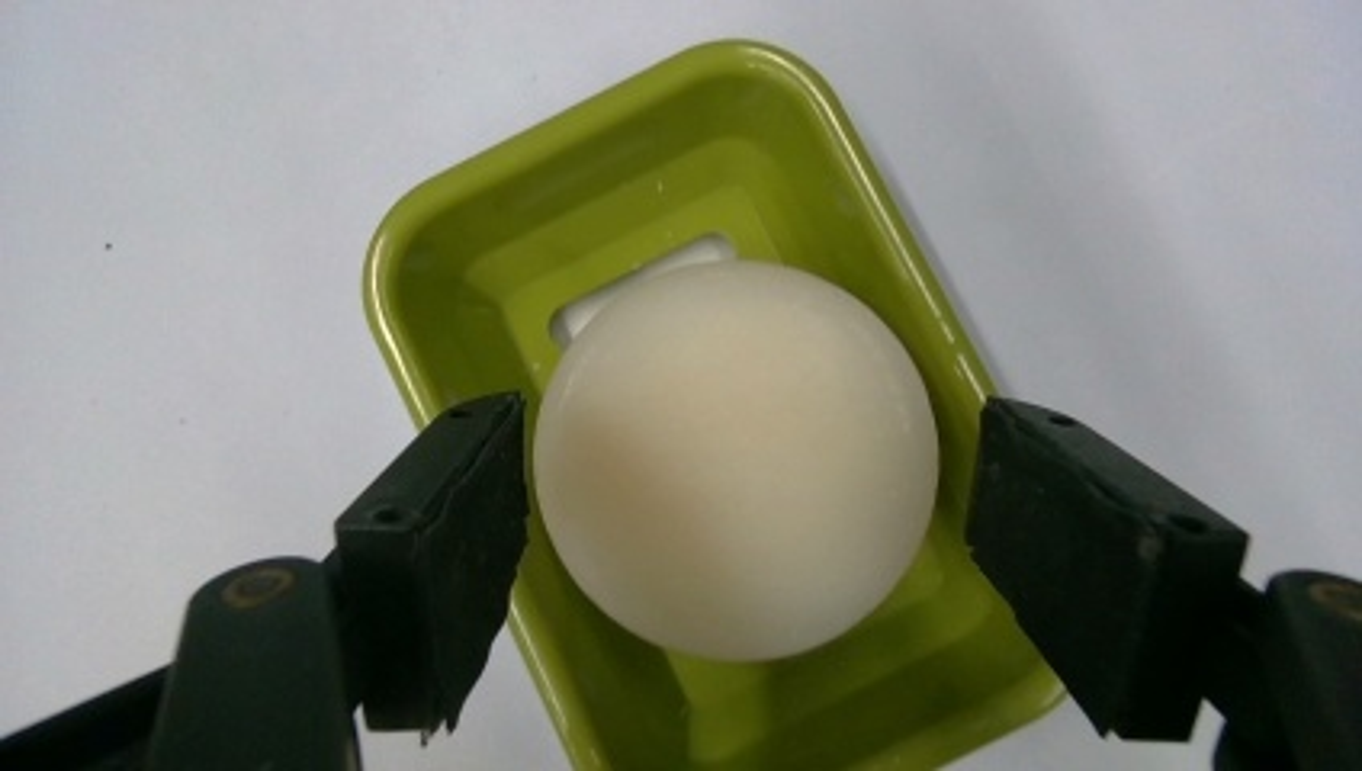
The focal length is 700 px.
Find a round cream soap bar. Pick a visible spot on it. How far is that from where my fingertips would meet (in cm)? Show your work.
Where the fingertips would meet: pixel (734, 438), depth ≈ 11.2 cm
Round cream soap bar: pixel (734, 460), depth ≈ 10.4 cm
Ahead = object depth − fingertip depth = 10.4 − 11.2 = -0.8 cm
Right of the fingertips ≈ -0.1 cm
Down from the fingertips ≈ 0.3 cm
Straight-line distance = √(ahead² + right² + down²) = √((-0.8)² + (-0.1)² + 0.3²) = 0.9 cm
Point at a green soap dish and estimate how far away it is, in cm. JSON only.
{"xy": [419, 261], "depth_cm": 12.5}
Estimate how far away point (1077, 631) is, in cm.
7.4
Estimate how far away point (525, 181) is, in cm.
12.5
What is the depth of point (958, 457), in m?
0.119
